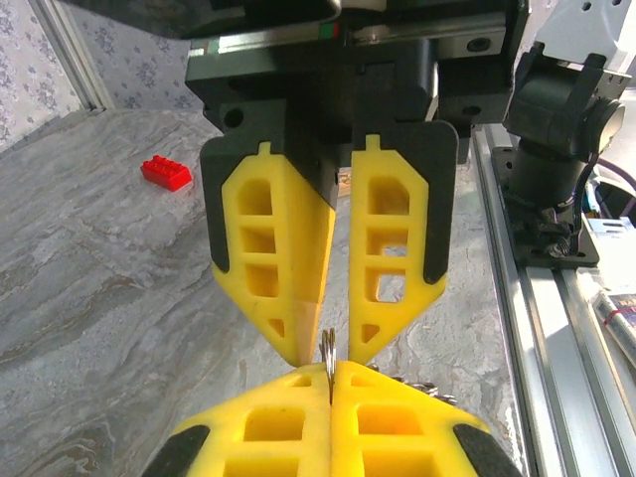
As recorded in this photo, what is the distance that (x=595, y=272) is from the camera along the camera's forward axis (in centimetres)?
34.0

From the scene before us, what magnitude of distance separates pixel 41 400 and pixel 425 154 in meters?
0.34

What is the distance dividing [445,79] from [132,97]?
83.6cm

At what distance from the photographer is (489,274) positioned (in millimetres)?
348

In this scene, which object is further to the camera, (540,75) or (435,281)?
(540,75)

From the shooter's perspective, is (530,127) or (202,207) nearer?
(530,127)

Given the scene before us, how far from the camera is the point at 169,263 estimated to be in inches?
15.57

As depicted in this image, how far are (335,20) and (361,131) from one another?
3.2 cm

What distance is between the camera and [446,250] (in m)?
0.10

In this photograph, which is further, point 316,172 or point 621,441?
point 621,441

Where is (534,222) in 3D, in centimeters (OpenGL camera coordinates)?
(20.6, 1.7, -37.7)

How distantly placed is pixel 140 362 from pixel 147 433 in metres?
0.06

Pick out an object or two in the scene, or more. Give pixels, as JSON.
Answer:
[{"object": "thin silver keyring", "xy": [329, 350]}]

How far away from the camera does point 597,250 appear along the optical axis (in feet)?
1.17

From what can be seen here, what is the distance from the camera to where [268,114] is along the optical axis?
109mm

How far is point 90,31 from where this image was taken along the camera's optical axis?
2.334ft

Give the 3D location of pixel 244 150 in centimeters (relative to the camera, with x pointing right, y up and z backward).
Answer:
(-2.2, 2.5, -10.8)

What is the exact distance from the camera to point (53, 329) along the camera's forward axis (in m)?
0.35
